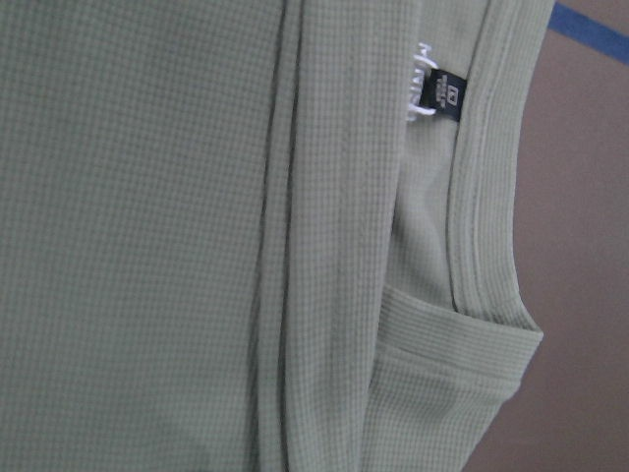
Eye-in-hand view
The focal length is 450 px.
For this image, determine the depth of the point at <269, 168>.
a: 6.4 centimetres b: 3.0 centimetres c: 13.7 centimetres d: 29.2 centimetres
c: 13.7 centimetres
Of the point at <389, 99> and the point at <75, 91>, is the latter farther from the camera?
a: Yes b: No
b: No
Depth estimate for the point at <266, 124>, please.
a: 13.6 centimetres b: 3.1 centimetres c: 28.2 centimetres d: 6.5 centimetres
a: 13.6 centimetres
i need the depth for the point at <278, 39>
a: 13.5 centimetres b: 8.5 centimetres c: 21.4 centimetres
a: 13.5 centimetres
How far from the camera would you say the point at <279, 409> is?
a: 14.5 centimetres b: 30.9 centimetres
a: 14.5 centimetres
From the camera, how far is the point at <8, 77>?
a: 11.5 centimetres b: 16.9 centimetres
a: 11.5 centimetres
Work out how far the point at <75, 91> is from the point at <266, 124>.
a: 3.0 centimetres b: 5.2 centimetres c: 15.0 centimetres d: 8.8 centimetres
b: 5.2 centimetres
